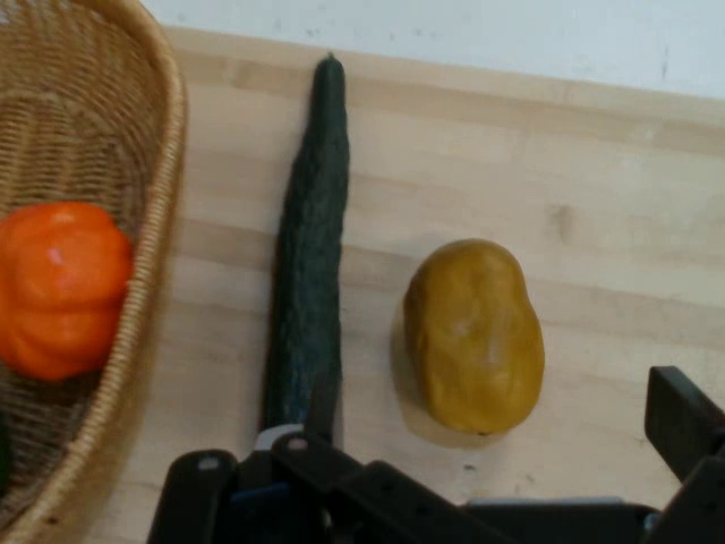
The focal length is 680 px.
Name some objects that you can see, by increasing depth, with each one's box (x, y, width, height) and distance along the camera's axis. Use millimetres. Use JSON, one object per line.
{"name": "yellow potato", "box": [404, 239, 141, 194], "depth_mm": 294}
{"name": "green cucumber", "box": [263, 54, 87, 374], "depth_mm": 318}
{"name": "green cucumber", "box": [0, 415, 11, 83], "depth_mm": 324}
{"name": "wicker basket", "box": [0, 0, 186, 544], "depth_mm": 413}

